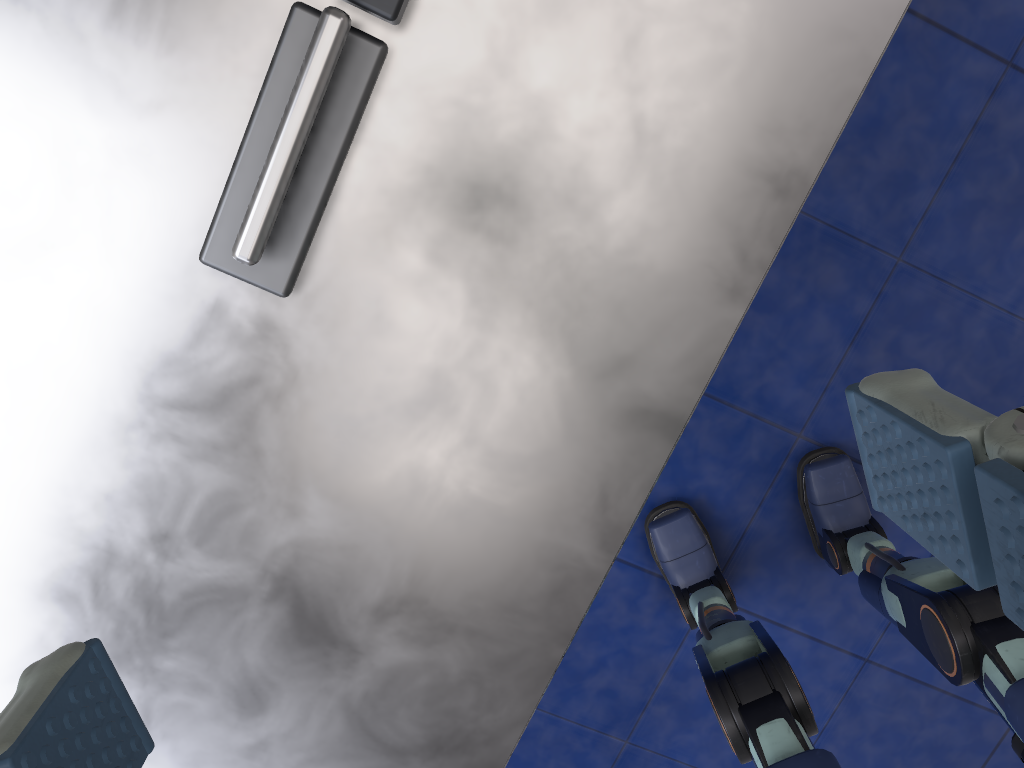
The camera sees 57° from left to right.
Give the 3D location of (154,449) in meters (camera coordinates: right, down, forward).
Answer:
(-0.199, 0.036, 0.522)

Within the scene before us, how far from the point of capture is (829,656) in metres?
1.56

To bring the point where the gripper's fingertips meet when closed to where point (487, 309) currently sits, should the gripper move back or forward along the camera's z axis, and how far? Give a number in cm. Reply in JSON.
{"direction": "forward", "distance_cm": 33.9}

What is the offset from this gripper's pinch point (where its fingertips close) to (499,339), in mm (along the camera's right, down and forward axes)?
(-3, -58, 344)

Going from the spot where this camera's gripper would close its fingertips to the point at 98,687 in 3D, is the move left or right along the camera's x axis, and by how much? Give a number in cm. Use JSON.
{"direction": "left", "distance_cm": 6.7}

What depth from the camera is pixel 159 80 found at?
1.537ft

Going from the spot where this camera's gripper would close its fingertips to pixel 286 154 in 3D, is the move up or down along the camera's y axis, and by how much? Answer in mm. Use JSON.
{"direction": "up", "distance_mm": 143}

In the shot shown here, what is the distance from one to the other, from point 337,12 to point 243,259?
0.410 ft

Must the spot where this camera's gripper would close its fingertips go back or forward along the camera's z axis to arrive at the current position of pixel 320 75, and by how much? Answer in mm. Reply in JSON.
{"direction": "forward", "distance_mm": 269}

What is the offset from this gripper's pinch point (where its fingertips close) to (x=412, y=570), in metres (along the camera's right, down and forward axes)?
(-0.054, 0.076, 0.380)

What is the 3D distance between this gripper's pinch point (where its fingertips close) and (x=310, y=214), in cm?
34.6

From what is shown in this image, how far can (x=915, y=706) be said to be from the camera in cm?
159.4

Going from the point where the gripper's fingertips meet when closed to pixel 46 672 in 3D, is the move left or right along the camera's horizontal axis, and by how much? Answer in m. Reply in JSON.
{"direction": "left", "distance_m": 0.074}

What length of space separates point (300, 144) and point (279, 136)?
1.0cm

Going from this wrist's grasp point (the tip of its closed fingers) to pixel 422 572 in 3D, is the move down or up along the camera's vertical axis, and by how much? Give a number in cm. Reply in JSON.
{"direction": "down", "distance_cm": 7.7}

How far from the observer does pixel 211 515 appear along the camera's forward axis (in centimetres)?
53.4

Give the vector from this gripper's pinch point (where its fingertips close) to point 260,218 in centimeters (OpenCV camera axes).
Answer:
(-11.8, -11.4, 28.6)

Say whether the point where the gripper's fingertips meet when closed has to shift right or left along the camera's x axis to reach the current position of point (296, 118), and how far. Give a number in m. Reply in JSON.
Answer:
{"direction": "left", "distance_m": 0.098}

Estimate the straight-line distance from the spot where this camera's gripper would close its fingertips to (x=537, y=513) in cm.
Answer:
37.6
